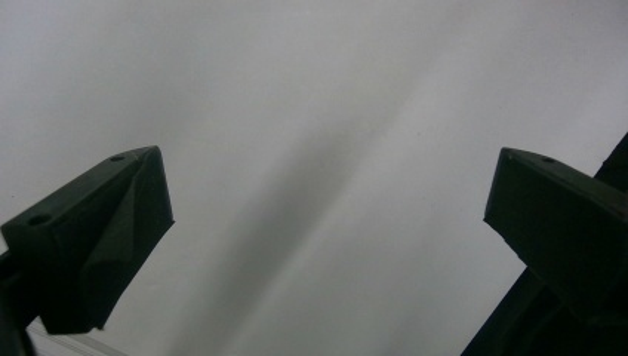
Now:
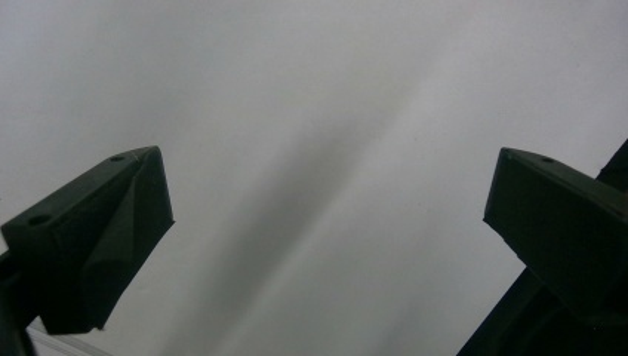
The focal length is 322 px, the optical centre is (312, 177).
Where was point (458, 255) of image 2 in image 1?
[463, 250]
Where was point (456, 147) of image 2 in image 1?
[459, 142]
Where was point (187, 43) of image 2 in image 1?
[196, 43]
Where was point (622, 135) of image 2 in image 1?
[620, 132]
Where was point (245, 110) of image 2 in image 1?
[252, 107]
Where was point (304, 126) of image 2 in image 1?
[310, 123]
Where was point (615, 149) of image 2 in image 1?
[614, 142]
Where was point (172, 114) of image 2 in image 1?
[181, 112]
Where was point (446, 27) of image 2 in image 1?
[446, 25]
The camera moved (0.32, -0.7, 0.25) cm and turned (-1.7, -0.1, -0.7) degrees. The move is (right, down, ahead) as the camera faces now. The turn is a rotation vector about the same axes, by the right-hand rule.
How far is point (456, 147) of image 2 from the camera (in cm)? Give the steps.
Match in image 1: (459, 142)
Lens distortion: small
With the camera's turn undone = (459, 142) rotated by (1.7, 0.1, 0.7) degrees = (461, 134)
Disparity in y = 134 − 147 = -13 px
Pixels from centre = 134 − 177 = -43 px
Depth = (focal length × move down − pixels from centre × move ahead) ÷ disparity = (322 × (-0.7) − (-43) × 0.25) ÷ (-13) = (-225.4 − (-10.75)) ÷ (-13) = -214.65 ÷ (-13) = 16.5 cm
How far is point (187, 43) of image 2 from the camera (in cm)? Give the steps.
Match in image 1: (196, 43)
Lens distortion: small
With the camera's turn undone = (196, 43) rotated by (1.7, 0.1, 0.7) degrees = (197, 30)
Disparity in y = 30 − 43 = -13 px
Pixels from centre = 30 − 177 = -147 px
Depth = (focal length × move down − pixels from centre × move ahead) ÷ disparity = (322 × (-0.7) − (-147) × 0.25) ÷ (-13) = (-225.4 − (-36.75)) ÷ (-13) = -188.65 ÷ (-13) = 14.5 cm
